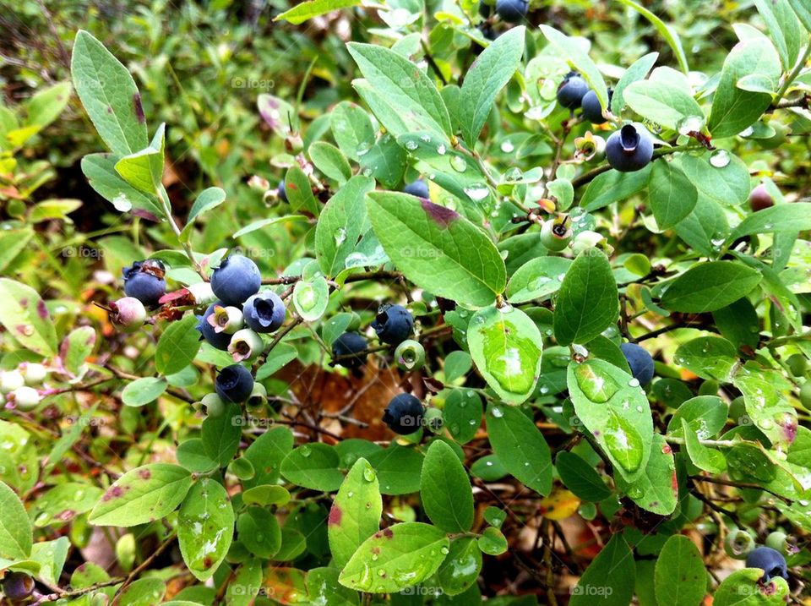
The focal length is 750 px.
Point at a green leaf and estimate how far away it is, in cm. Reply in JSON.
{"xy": [438, 248], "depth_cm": 13.8}
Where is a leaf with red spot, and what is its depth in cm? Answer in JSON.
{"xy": [142, 495], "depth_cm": 16.5}
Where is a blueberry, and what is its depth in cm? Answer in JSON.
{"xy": [236, 280], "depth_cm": 15.1}
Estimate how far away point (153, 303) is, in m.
0.164
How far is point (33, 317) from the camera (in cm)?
21.0
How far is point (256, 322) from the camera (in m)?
0.148
